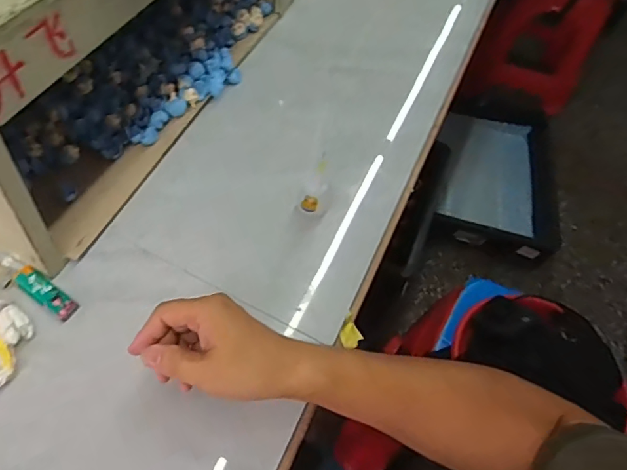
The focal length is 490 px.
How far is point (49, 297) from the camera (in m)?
0.512
